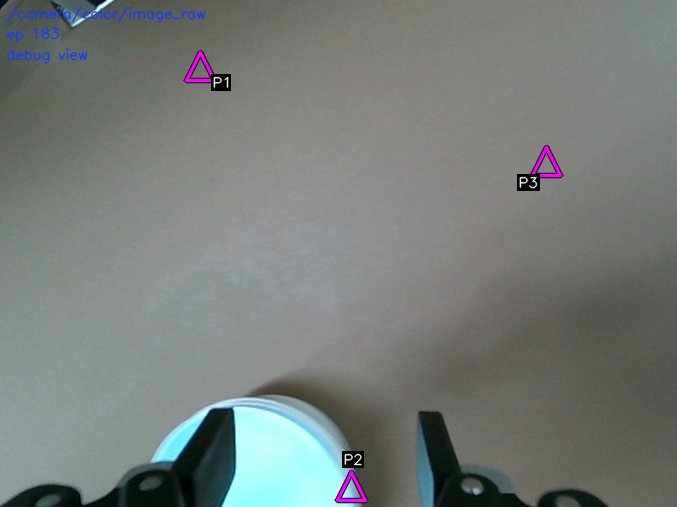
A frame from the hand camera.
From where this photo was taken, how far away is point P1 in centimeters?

34.6

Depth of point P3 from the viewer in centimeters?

30.8

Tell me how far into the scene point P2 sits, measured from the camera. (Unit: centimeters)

29.8

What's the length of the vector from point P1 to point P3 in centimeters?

23.2

